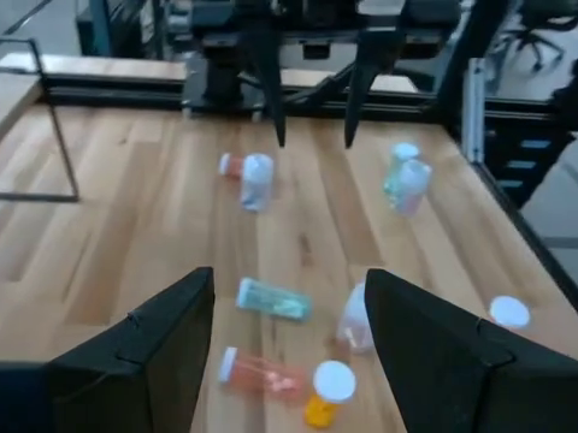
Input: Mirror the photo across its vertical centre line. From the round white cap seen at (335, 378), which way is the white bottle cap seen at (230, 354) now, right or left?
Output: Right.
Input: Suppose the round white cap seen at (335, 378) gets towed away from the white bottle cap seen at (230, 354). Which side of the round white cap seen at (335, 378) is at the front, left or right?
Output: Right.
